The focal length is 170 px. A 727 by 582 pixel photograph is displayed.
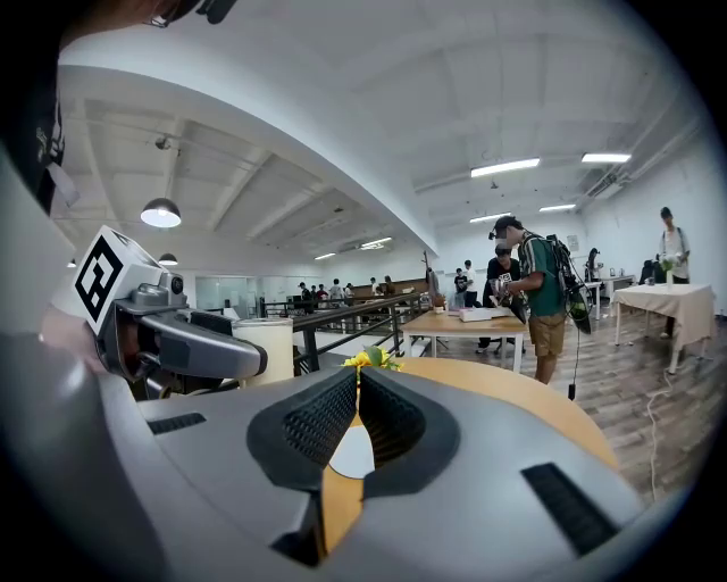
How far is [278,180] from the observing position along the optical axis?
3160mm

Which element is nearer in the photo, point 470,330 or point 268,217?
point 470,330

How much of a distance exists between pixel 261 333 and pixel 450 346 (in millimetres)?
3327

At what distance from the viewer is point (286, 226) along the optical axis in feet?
17.18

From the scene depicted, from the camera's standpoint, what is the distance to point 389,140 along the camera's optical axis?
236.2cm

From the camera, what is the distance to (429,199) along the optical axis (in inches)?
167.33

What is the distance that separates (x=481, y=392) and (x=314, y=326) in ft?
2.85

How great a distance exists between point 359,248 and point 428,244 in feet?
9.23

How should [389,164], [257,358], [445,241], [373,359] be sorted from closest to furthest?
[257,358] → [373,359] → [389,164] → [445,241]

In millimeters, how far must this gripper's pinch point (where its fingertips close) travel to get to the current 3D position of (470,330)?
1332

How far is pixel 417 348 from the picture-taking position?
2549mm

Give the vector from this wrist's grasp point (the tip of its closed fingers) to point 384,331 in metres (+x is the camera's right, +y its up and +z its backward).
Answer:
(0.520, -1.001, -3.837)

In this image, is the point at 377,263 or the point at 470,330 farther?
the point at 377,263

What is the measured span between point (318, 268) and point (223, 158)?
4732mm

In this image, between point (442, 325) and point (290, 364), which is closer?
point (290, 364)

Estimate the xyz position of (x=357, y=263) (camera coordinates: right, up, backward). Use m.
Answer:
(-0.201, 0.870, -6.382)

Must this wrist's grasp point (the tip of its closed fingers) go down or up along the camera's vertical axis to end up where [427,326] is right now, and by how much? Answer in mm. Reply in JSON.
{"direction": "down", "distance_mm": 296}

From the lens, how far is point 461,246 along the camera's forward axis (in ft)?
18.12

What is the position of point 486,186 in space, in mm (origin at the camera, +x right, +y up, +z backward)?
(3199, 2564, -3512)

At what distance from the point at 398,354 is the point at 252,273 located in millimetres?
6150

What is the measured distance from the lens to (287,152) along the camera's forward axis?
3.411 feet

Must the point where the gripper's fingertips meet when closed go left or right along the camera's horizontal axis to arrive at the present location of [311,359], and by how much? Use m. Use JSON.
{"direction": "left", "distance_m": 0.290}

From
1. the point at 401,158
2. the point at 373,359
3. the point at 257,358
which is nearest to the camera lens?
the point at 257,358

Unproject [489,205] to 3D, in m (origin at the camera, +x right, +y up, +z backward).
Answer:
(3.893, 2.504, -4.322)

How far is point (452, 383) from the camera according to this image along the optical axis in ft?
1.71

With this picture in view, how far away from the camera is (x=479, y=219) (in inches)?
165.67

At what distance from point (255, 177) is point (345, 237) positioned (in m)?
3.83
